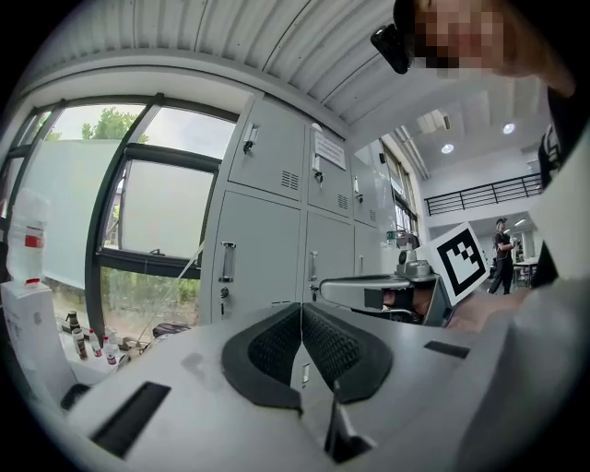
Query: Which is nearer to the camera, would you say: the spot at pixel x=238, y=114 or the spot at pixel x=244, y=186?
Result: The spot at pixel x=244, y=186
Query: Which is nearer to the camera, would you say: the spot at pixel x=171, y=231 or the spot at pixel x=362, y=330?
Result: The spot at pixel x=362, y=330
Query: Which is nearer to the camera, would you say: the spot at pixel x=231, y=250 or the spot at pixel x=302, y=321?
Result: The spot at pixel x=302, y=321
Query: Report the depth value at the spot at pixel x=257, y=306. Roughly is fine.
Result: 37 cm
